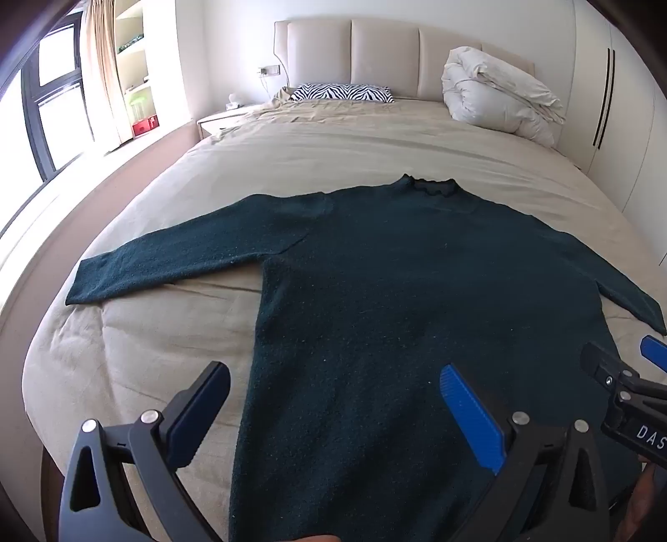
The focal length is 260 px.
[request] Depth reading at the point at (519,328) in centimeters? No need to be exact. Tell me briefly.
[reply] Approximately 23 cm.
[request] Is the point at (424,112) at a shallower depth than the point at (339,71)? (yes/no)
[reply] yes
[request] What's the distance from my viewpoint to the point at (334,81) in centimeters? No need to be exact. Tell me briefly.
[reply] Roughly 132 cm.
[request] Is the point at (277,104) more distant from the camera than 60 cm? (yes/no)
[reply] yes
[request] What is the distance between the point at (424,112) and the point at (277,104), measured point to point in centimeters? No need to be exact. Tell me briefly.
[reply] Around 82 cm, point to point.
